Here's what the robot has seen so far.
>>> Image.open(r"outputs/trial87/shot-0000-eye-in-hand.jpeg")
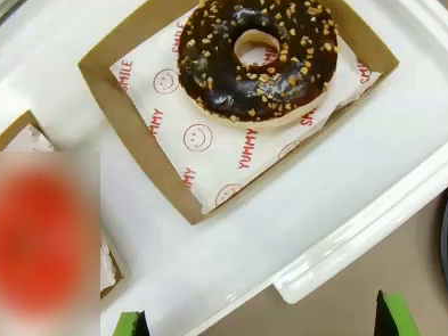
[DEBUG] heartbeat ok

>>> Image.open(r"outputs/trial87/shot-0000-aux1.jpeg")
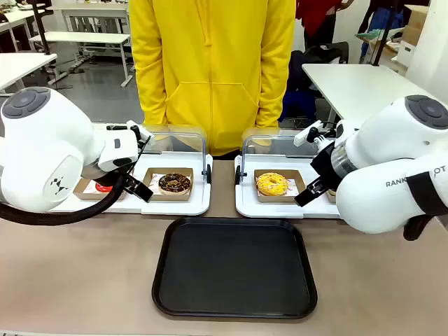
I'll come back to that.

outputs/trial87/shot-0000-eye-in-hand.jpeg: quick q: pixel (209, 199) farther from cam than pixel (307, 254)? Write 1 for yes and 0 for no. 1
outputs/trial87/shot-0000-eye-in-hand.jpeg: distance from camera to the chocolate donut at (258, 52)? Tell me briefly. Roughly 24.0 cm from the viewpoint.
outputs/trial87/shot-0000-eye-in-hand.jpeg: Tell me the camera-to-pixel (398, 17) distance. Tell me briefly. Depth: 23.1 cm.
